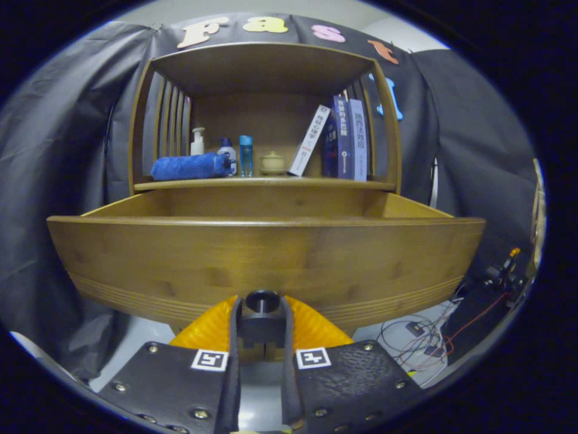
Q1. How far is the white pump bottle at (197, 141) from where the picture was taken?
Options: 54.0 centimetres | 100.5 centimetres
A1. 54.0 centimetres

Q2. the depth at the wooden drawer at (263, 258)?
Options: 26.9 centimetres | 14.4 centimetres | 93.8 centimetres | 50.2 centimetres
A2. 14.4 centimetres

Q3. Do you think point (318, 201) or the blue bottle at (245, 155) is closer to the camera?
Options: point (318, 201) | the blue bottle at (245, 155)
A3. point (318, 201)

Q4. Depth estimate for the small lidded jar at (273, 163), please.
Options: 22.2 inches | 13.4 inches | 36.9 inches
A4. 22.2 inches

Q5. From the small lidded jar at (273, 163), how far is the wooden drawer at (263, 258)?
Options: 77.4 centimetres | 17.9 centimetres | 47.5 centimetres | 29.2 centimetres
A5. 47.5 centimetres

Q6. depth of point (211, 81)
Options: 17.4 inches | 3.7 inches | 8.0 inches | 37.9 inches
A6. 17.4 inches

